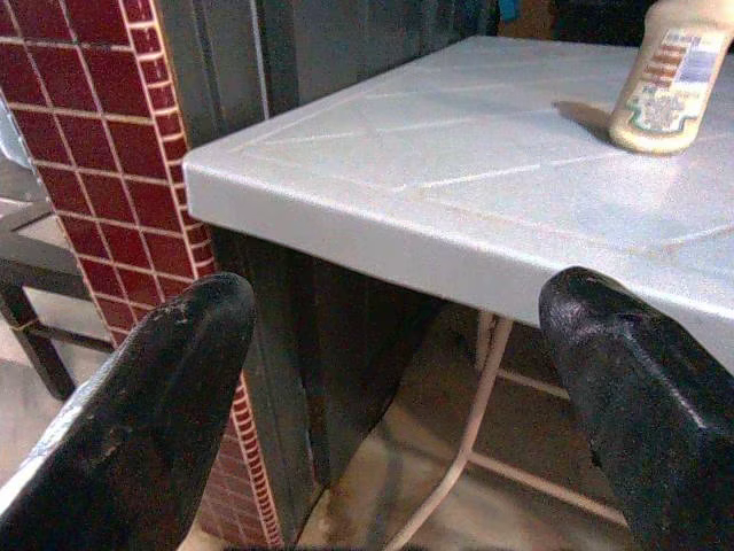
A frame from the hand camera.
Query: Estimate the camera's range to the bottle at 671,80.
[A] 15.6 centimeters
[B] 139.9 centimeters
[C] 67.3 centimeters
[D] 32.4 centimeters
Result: D
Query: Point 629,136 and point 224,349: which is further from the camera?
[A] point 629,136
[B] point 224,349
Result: A
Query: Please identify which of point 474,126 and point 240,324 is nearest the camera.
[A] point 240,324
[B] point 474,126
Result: A
